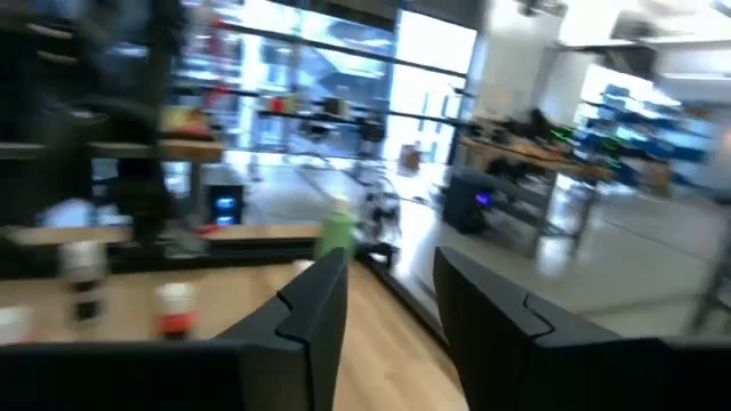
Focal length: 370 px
Prompt: What's the depth to the spot at pixel [660, 246]? Round it. Reply in plain English.
Response: The camera is 4.0 metres from the spot at pixel [660, 246].

Prompt: Which is the far one, the spot at pixel [283, 258] or the spot at pixel [531, 164]? Reply in plain English.
Response: It would be the spot at pixel [531, 164].

Prompt: Camera-to-spot at pixel [640, 222] range? Round it. Reply in plain English.
Response: I'd estimate 4.9 metres.

Prompt: whether the spot at pixel [629, 324] is farther from the viewer than the spot at pixel [183, 266]
(Y/N)
Response: Y

Prompt: Determine the distance from the spot at pixel [531, 164] to the spot at pixel [572, 324]. Round it. Reply in plain English.
Response: Roughly 3.4 metres.

Prompt: Under 0.1 metres from the camera, the spot at pixel [572, 324]? (Y/N)
Response: Y

